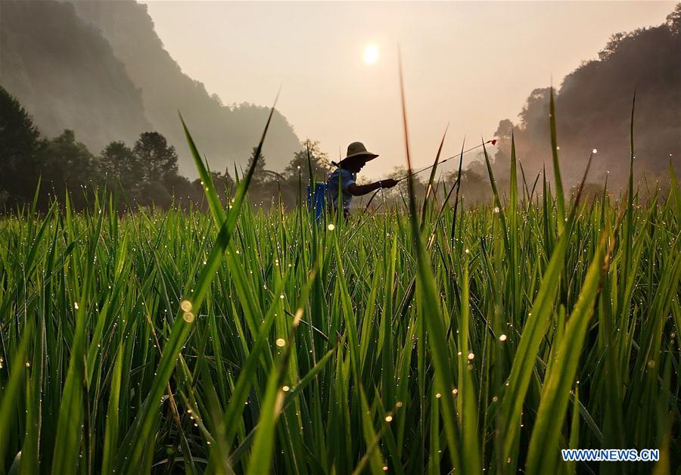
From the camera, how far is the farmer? 4.33m.
